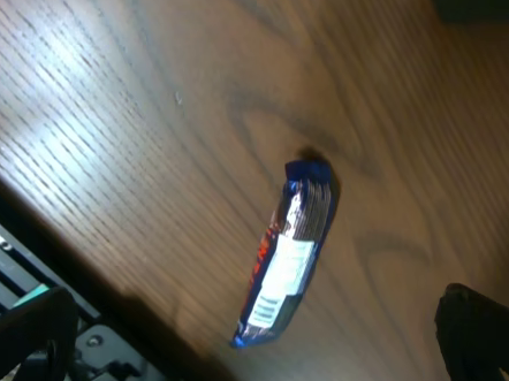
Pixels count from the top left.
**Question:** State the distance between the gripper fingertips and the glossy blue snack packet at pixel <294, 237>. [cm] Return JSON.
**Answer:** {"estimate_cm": 14.2}

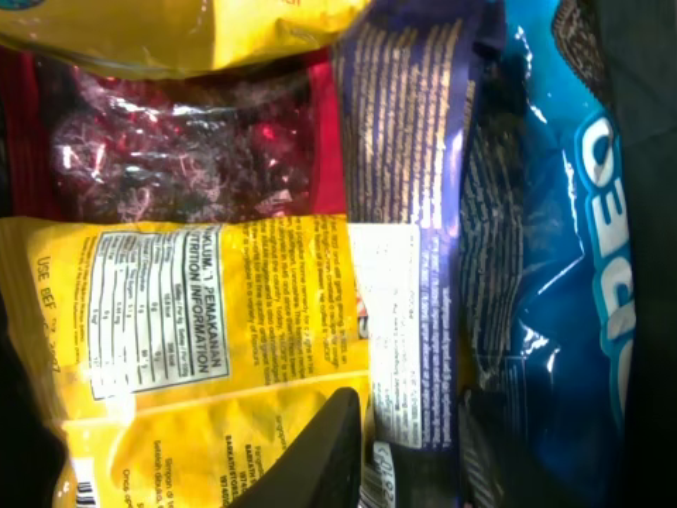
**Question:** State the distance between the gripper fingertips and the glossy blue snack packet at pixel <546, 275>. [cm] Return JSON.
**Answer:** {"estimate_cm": 4.9}

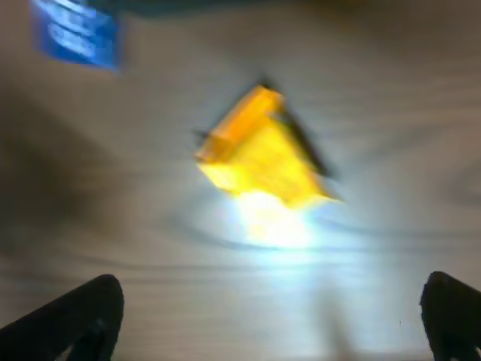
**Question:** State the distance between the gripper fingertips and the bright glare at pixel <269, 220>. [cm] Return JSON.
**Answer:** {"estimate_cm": 10.5}

